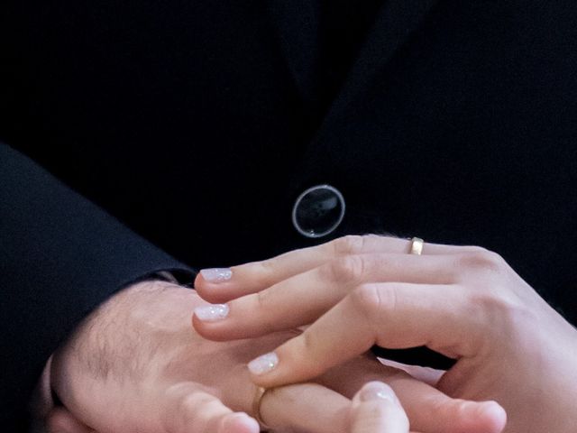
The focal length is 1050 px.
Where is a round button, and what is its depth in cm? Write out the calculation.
Pixel: (318, 211)
Edges: (297, 230), (340, 191)
Span in pixels = √((340 − 297)² + (230 − 191)²) = 58 px
Actual span ≈ 2.0 cm
Depth = focal length × actual span ÷ span in pixels = 1050 × 2.0 ÷ 58 = 36.2 cm
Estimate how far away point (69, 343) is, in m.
0.32
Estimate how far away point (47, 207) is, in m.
0.35
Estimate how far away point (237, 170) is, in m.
0.38
